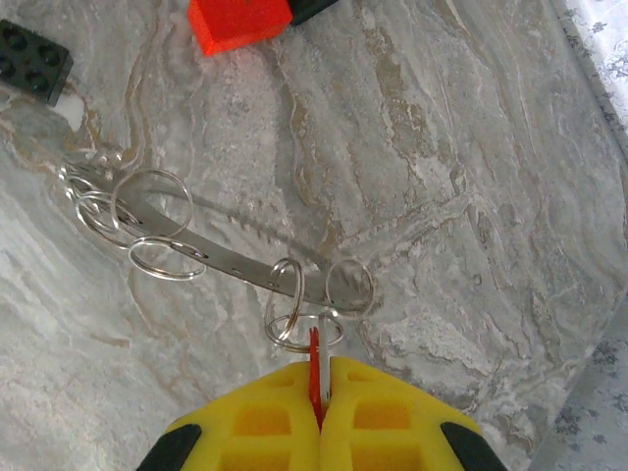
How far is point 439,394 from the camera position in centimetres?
38.2

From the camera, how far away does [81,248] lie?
24.1cm

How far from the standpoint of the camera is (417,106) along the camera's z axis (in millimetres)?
342

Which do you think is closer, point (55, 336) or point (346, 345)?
point (55, 336)

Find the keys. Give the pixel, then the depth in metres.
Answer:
(315, 353), 0.086 metres

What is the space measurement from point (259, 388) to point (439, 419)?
1.35 inches

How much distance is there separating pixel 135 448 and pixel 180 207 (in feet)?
0.560

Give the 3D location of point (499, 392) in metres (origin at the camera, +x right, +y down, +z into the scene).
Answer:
(0.205, 0.173, 0.421)

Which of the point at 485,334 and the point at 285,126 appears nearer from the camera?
the point at 285,126

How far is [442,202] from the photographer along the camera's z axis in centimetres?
36.3

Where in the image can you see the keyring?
[231,260]

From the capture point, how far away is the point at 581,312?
1.561 feet

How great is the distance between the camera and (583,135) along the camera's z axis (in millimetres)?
449

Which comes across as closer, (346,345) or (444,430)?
(444,430)

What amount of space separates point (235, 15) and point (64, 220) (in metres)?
0.168

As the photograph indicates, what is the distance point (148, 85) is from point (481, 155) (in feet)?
1.000

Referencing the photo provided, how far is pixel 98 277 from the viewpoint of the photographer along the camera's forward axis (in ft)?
0.808

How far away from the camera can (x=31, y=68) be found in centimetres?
20.7

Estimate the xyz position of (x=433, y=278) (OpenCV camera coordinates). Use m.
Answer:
(0.113, 0.040, 0.366)
